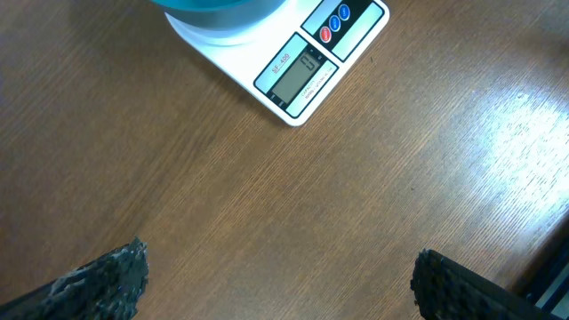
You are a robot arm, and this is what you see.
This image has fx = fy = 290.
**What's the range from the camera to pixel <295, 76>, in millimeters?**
About 283 millimeters

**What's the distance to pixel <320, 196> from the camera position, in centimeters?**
About 29.0 centimeters

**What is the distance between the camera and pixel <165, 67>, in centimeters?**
About 31.3 centimeters

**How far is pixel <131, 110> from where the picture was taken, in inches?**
About 12.3 inches

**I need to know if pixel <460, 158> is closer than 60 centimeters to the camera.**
Yes

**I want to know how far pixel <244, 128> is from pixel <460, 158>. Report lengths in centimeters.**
About 21.9 centimeters

